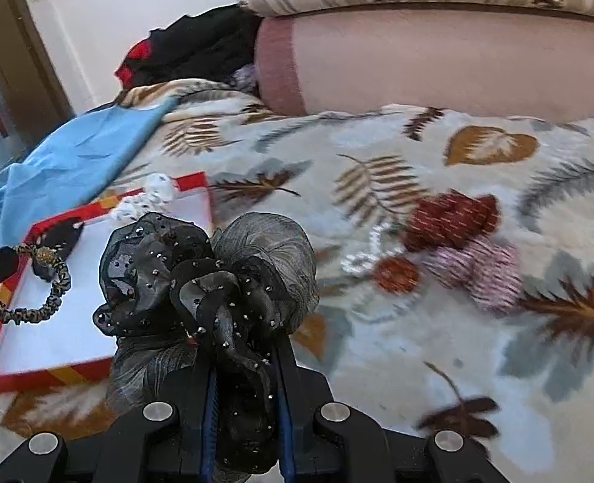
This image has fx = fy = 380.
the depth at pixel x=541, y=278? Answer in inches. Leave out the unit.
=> 10.8
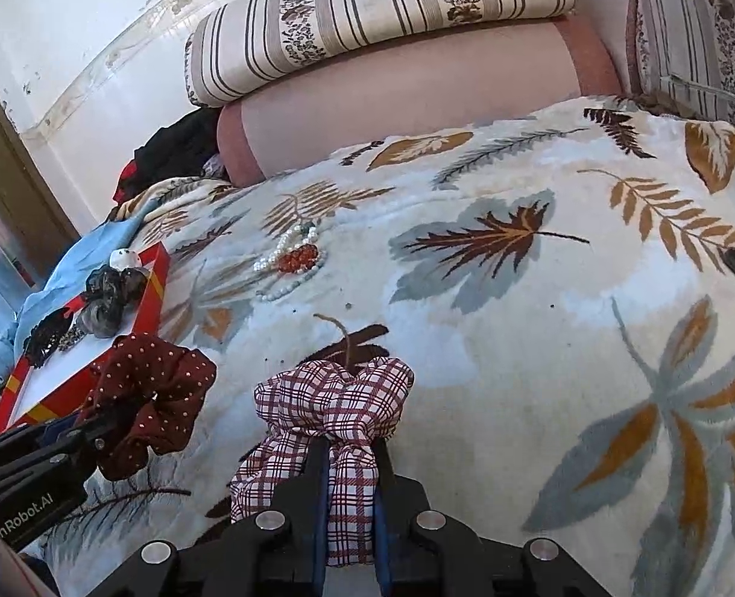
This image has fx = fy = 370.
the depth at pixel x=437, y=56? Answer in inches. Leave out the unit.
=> 20.9
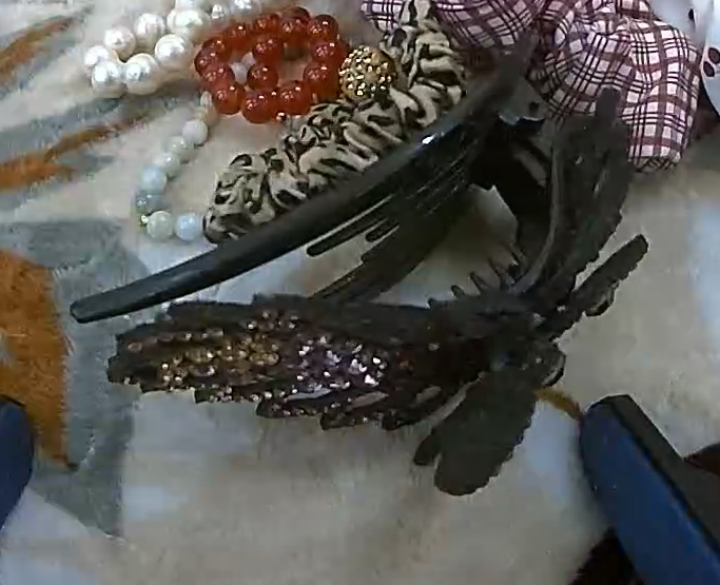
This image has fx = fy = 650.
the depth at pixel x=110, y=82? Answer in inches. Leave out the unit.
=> 5.5
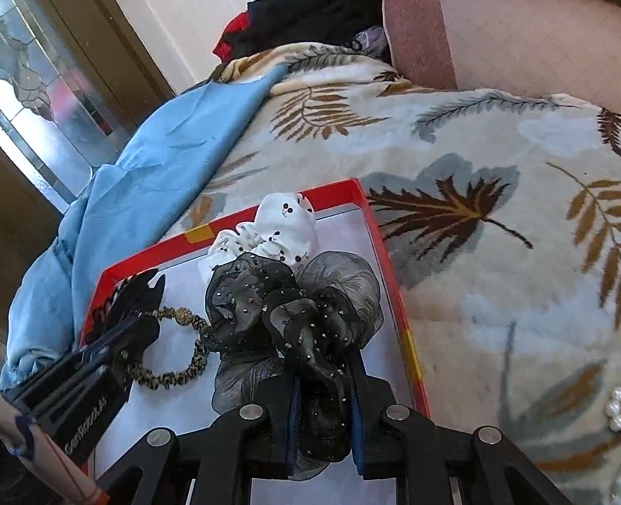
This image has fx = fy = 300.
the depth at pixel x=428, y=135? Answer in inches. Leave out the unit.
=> 10.5
